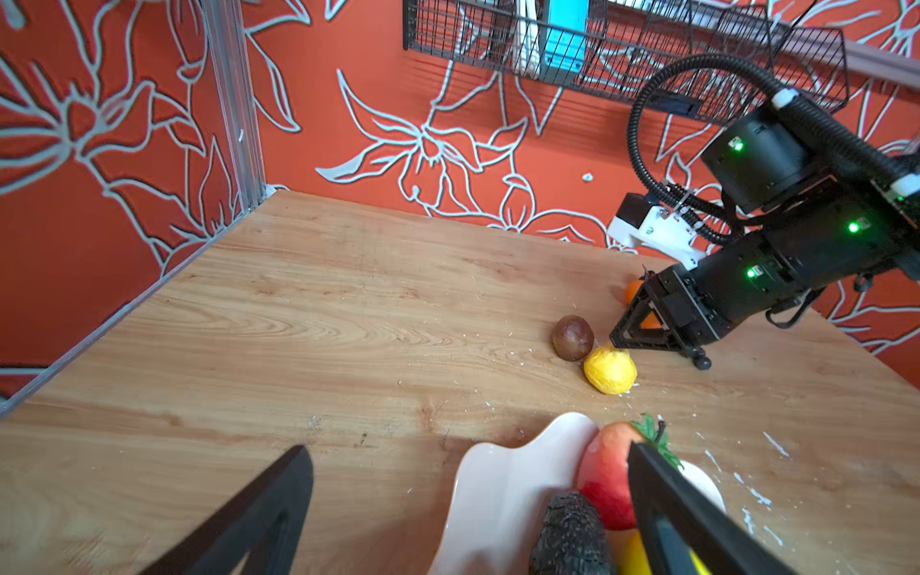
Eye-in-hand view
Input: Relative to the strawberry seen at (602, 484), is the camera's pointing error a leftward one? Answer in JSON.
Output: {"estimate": "yes"}
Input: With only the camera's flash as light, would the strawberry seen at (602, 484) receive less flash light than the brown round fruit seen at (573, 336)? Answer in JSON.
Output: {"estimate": "no"}
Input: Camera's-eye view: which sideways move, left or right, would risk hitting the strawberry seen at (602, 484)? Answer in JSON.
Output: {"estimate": "right"}
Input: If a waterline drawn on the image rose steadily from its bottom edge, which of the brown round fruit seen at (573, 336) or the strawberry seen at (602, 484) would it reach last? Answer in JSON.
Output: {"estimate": "the brown round fruit"}
